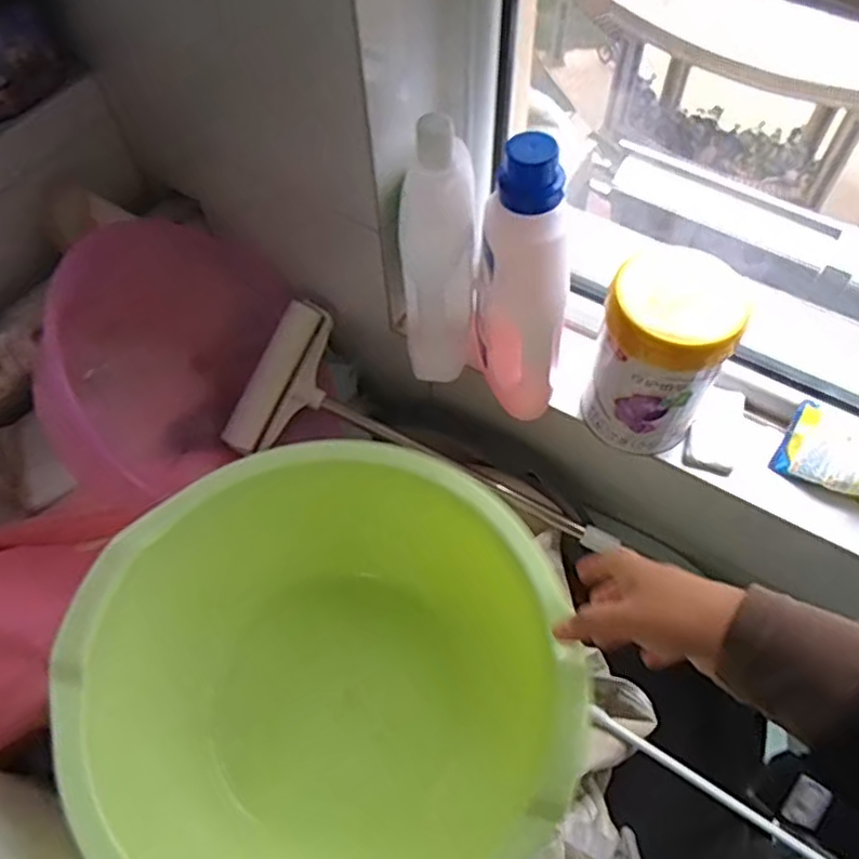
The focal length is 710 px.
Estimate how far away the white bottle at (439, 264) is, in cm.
73.8
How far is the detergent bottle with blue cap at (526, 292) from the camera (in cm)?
70.7
